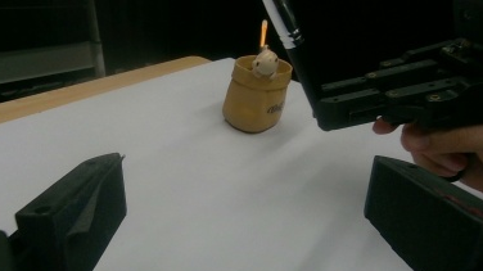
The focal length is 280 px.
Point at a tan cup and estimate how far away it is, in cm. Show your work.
Position in the image: (253, 104)
Edge pixels: (228, 85), (284, 101)
Apparent span = sqrt((284 - 228)^2 + (101 - 85)^2) = 58 px
Real span ≈ 7.4 cm
Distance = focal length * real span / apparent span = 280 * 7.4 / 58 = 35.7 cm
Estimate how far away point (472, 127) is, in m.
0.177
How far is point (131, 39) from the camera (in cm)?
194.1
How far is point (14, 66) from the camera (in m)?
1.423
